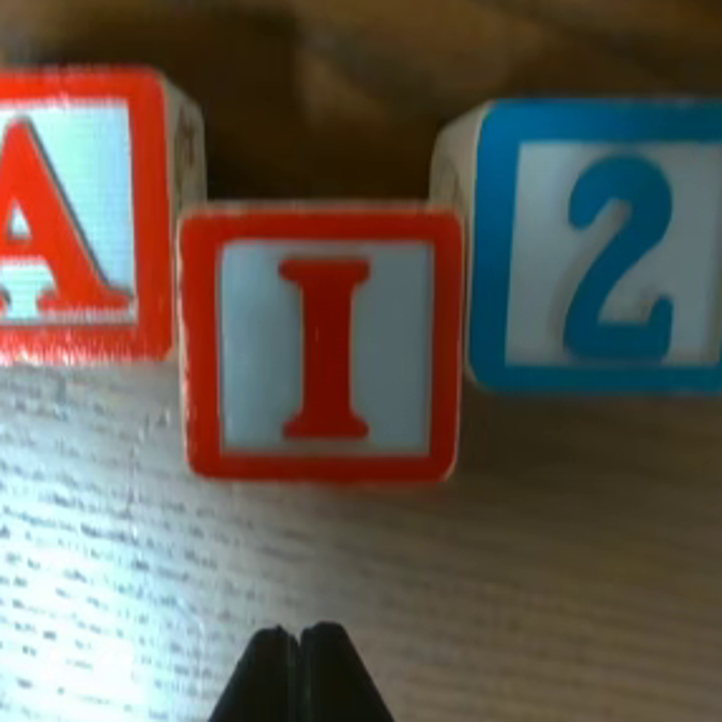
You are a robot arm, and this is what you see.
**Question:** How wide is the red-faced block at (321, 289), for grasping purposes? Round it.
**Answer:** About 3 centimeters

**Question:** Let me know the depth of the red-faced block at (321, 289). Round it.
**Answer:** About 9 centimeters

